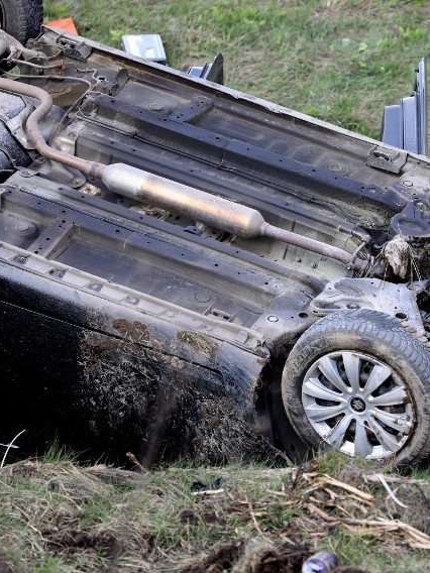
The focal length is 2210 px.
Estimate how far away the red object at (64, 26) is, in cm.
1865.6
